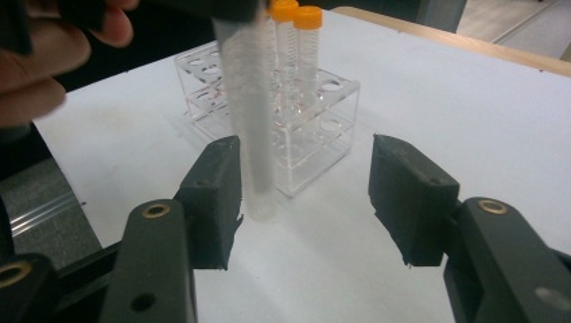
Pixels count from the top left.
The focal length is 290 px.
Taking the spot at (383,291) as the reference, how far behind it is the spot at (175,131) in depth?
Options: 6.7 cm | 12.8 cm
Answer: 12.8 cm
Could you estimate how far the spot at (78,221) is from the camera?
Options: 50.8 cm | 222.4 cm | 106.3 cm
Answer: 106.3 cm
Guess how far the spot at (72,211) is from the lens.
Options: 109.4 cm | 49.9 cm
Answer: 109.4 cm
Which is farther away in this picture, the spot at (377,89) or the spot at (356,181)?
Options: the spot at (356,181) | the spot at (377,89)
Answer: the spot at (377,89)
Straight-line distance, the spot at (383,291) to the spot at (356,181)?
Options: 61.1 cm | 32.7 cm | 9.4 cm | 17.5 cm
Answer: 9.4 cm
